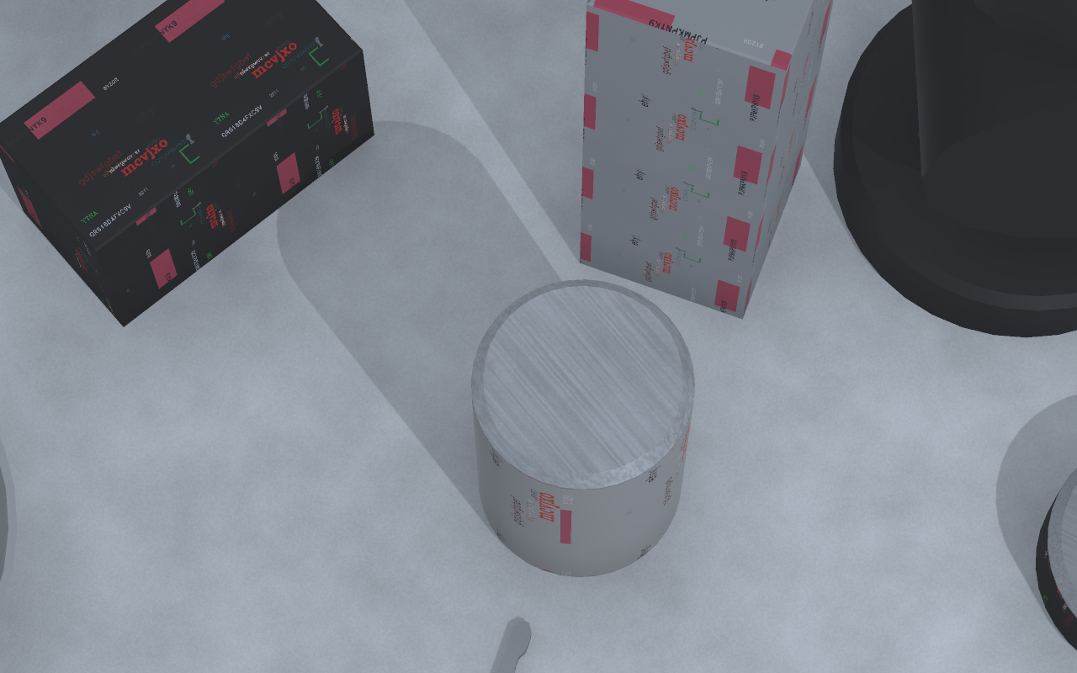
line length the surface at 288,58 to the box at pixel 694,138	16.9 cm
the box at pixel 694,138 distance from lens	91.8 cm
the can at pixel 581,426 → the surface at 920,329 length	18.6 cm
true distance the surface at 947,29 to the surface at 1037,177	5.8 cm
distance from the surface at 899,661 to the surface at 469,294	21.0 cm
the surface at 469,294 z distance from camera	104.9 cm
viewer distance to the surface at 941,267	101.5 cm
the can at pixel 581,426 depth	91.4 cm
